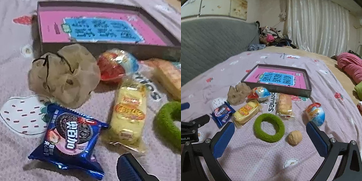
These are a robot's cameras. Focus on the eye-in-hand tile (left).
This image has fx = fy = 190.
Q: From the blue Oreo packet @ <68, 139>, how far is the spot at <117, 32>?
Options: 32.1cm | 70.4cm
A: 32.1cm
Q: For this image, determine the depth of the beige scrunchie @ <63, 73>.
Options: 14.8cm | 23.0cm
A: 23.0cm
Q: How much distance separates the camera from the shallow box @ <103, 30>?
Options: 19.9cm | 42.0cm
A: 42.0cm
